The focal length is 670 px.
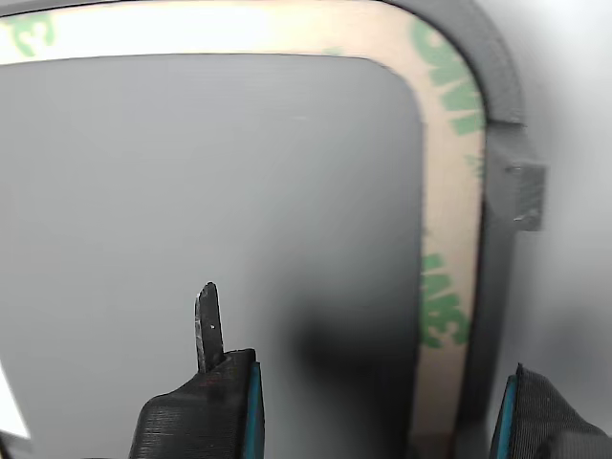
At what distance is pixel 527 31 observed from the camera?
0.15 metres

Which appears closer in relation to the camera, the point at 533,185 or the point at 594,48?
the point at 533,185

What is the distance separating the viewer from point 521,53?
153mm

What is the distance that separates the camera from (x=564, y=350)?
198mm

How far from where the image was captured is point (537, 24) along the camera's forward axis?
14.9cm

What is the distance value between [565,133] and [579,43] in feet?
0.08

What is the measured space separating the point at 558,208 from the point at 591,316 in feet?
0.13

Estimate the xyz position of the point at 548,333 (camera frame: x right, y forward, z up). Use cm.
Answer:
(7.3, 19.5, -2.8)

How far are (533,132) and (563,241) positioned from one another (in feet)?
0.12

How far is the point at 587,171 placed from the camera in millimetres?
166

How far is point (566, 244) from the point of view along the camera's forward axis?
0.587 feet

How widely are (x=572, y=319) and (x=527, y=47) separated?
0.287ft

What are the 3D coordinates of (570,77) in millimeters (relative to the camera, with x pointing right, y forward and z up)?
(66, 154, 43)

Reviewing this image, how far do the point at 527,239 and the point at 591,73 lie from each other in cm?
5.3

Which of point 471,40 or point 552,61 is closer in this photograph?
point 471,40

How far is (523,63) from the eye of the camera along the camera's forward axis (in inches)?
6.08

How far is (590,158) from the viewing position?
0.539ft

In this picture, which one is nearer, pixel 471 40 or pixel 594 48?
pixel 471 40

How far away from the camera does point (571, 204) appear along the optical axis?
0.565ft

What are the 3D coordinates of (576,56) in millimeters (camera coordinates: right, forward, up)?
(67, 151, 48)

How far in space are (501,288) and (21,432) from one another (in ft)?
0.52
